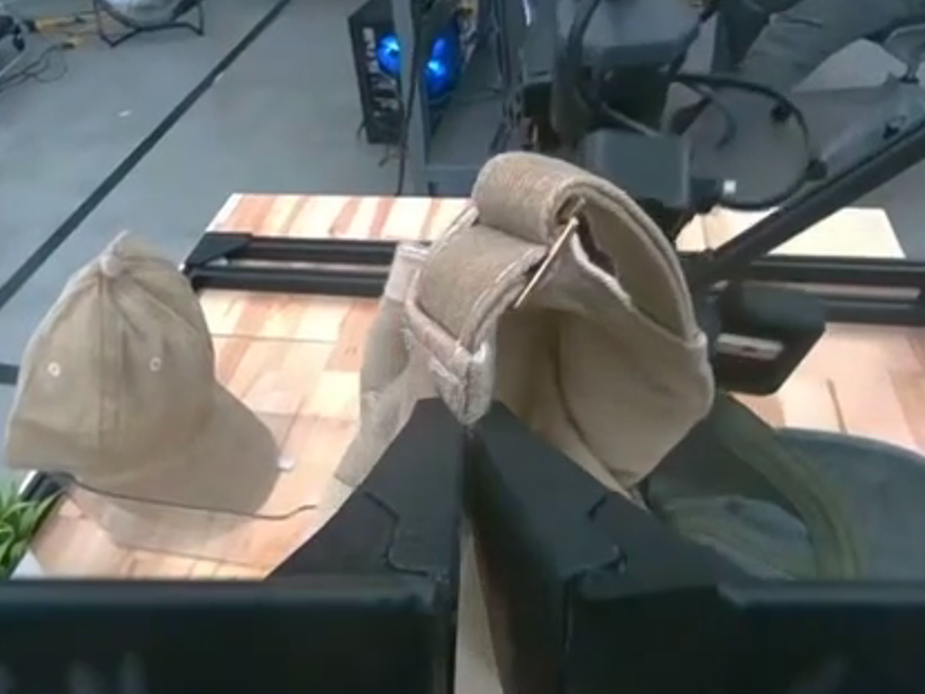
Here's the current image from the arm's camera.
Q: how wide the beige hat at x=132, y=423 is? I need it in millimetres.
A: About 162 millimetres.
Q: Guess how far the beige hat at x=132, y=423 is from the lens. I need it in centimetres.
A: About 48.6 centimetres.
